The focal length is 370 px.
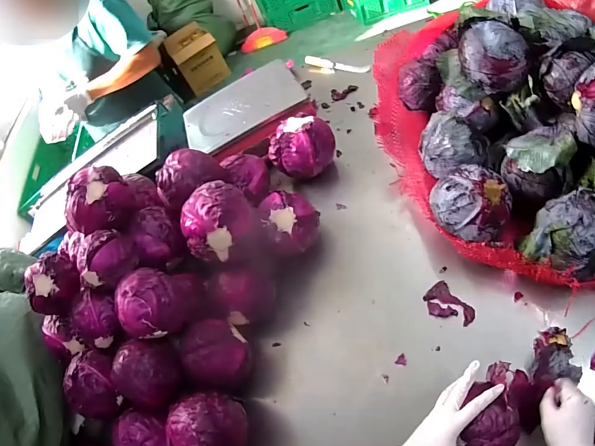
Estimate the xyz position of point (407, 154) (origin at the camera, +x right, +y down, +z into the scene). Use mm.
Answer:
(203, -130, 665)

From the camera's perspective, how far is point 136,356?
0.476 metres

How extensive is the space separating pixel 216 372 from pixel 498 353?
0.426 m

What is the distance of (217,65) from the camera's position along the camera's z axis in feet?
8.125

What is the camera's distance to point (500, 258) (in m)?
0.500

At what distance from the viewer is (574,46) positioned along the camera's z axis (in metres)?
0.446

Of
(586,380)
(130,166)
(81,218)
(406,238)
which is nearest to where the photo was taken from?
(586,380)

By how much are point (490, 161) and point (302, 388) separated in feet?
1.682

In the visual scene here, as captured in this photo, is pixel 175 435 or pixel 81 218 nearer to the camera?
pixel 175 435

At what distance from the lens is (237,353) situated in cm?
54.1

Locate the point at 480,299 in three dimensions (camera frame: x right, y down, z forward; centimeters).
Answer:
(28.9, 12.0, 53.2)

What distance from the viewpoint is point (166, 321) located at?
510mm

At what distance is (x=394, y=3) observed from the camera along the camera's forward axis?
6.993 feet

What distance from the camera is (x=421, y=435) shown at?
366 mm

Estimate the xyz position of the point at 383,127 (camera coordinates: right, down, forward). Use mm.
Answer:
(157, -180, 666)

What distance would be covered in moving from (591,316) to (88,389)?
788 millimetres

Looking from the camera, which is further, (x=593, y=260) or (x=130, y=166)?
(x=130, y=166)

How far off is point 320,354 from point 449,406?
0.777 ft

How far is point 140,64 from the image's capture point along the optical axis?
3.170ft

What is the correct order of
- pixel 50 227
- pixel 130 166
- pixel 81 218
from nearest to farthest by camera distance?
pixel 81 218, pixel 130 166, pixel 50 227

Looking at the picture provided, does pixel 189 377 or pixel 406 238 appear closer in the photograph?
pixel 189 377

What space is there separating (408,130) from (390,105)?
3.25 inches

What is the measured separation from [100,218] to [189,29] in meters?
2.320
